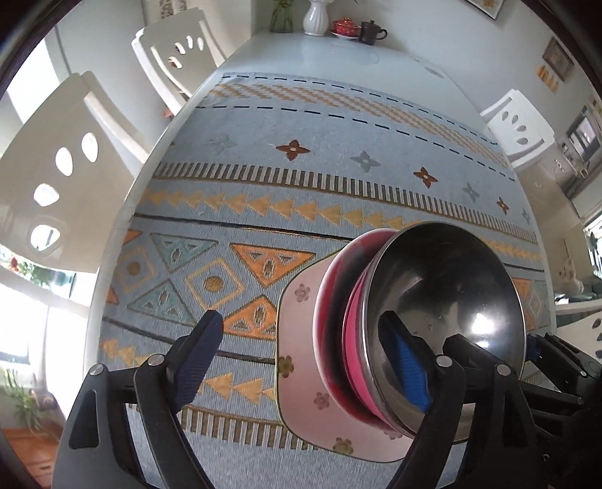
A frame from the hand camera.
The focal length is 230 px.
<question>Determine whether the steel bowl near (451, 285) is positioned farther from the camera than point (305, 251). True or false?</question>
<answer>false</answer>
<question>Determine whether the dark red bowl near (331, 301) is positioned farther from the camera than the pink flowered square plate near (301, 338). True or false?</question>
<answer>false</answer>
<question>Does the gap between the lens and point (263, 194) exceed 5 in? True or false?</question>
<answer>true</answer>
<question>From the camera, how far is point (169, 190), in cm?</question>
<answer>Approximately 24.7 cm.</answer>
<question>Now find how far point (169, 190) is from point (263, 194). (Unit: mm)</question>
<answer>approx 120 mm</answer>
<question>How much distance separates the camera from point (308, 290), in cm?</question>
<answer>16.7 cm, roughly.</answer>
